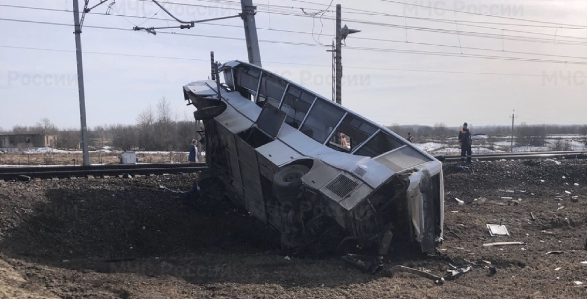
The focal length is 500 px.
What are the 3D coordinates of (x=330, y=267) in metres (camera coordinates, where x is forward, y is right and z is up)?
(6.61, 0.50, -1.57)

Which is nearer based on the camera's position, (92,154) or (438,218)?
(438,218)

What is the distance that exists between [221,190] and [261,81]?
2247 millimetres

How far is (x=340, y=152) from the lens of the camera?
7.69 m

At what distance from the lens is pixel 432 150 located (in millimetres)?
41312

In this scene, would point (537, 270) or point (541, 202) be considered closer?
point (537, 270)

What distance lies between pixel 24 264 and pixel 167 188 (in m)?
4.53

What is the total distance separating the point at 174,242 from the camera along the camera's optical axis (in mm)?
8172

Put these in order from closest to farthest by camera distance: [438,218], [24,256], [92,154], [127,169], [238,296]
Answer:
[238,296], [24,256], [438,218], [127,169], [92,154]

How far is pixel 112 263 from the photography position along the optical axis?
21.7 feet

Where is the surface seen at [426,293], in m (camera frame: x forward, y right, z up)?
(5.65, 1.52, -1.65)

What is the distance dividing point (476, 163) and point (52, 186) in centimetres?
1317

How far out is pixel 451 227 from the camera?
10.0 meters

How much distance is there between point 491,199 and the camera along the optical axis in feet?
45.0

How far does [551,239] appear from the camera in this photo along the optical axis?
9633 millimetres

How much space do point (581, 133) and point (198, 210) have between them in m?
82.4

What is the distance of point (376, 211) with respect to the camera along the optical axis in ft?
22.2

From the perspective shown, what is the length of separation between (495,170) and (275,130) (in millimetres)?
10622

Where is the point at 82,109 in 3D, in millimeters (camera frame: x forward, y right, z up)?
(17938, -7657, 1462)

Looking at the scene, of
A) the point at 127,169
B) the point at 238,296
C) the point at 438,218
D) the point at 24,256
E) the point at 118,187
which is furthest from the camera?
the point at 127,169

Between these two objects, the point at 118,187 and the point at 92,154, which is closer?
the point at 118,187

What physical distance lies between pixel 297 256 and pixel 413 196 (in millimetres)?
1870

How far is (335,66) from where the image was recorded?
17.2m
